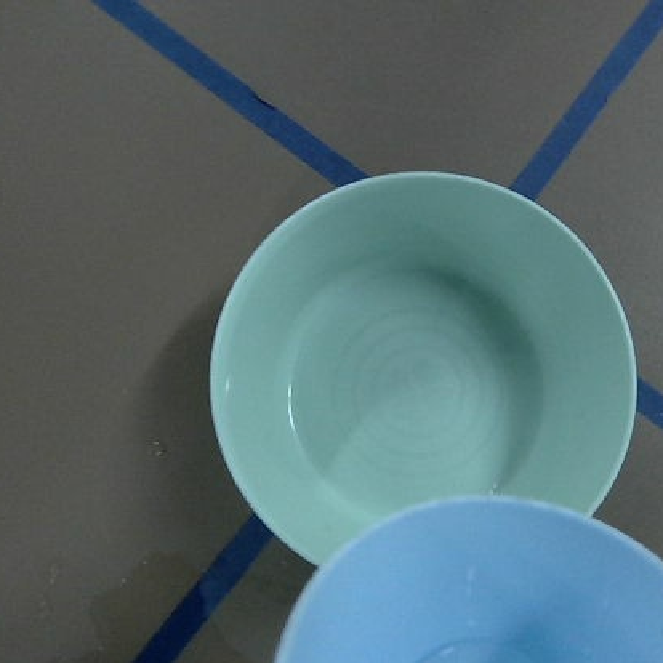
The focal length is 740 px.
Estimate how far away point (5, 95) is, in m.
0.262
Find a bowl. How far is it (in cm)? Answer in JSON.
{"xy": [423, 343], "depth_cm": 25.0}
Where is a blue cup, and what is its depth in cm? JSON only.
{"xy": [487, 631], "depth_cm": 16.7}
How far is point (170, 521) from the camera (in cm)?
24.3
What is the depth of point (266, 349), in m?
0.231
